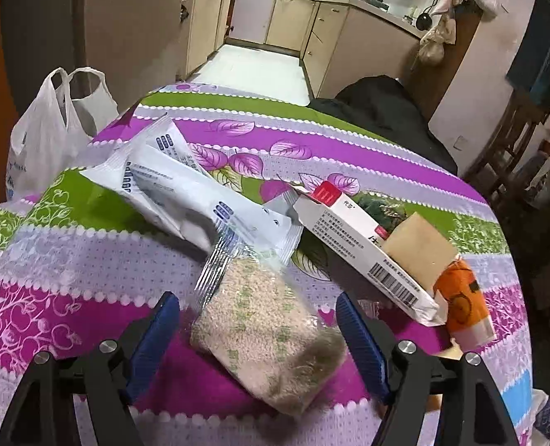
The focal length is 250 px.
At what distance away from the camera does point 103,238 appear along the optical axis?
0.152 metres

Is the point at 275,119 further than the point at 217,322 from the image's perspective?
Yes

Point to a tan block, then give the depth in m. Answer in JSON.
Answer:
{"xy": [420, 252], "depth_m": 0.135}

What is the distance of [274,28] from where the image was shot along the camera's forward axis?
2.159 metres

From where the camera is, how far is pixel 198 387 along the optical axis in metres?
0.114

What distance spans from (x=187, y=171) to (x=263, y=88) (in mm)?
1731

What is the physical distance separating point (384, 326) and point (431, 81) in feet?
4.869

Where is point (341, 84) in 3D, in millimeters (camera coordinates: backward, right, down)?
(-1313, 404, -819)

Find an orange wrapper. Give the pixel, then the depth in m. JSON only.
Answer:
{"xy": [461, 302], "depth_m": 0.143}

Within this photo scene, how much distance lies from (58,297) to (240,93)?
12.97 inches

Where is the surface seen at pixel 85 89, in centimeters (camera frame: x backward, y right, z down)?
(-42.1, -44.9, -32.9)

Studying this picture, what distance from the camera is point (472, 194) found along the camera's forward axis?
13.65 inches

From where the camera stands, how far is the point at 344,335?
0.100 metres

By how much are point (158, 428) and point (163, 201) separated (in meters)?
0.134

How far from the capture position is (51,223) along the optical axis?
143 mm

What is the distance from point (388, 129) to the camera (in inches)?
37.30

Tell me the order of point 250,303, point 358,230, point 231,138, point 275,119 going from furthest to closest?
point 275,119, point 231,138, point 358,230, point 250,303

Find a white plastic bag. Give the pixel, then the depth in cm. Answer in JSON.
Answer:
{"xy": [52, 128], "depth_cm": 30.0}

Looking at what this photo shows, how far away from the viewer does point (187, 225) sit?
5.57 inches

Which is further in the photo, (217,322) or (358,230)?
(358,230)
